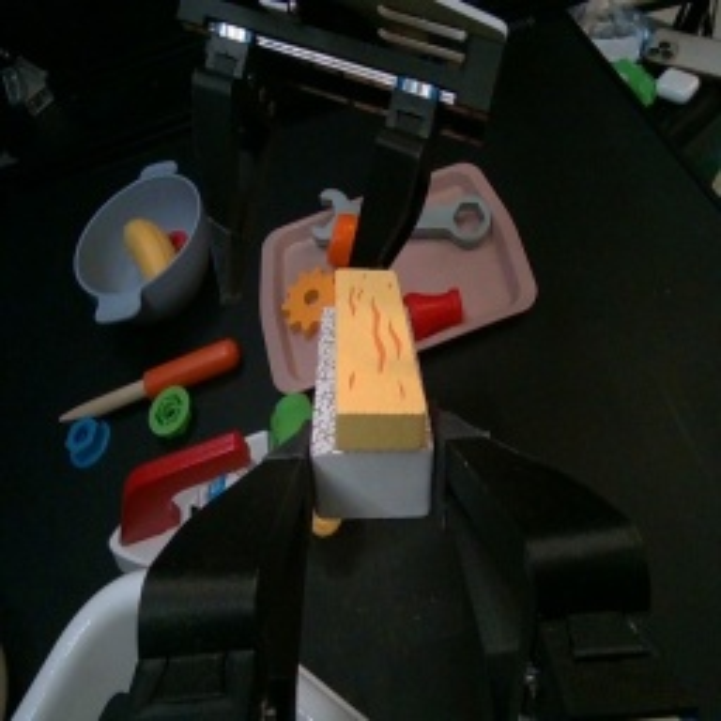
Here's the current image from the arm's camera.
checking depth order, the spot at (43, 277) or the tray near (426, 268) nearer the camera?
the tray near (426, 268)

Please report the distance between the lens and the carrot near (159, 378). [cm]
roughly 39.1 centimetres

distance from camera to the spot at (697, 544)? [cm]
roughly 27.7 centimetres

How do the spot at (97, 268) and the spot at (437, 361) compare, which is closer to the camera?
the spot at (437, 361)

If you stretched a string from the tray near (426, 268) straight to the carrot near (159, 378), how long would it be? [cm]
roughly 25.9 centimetres

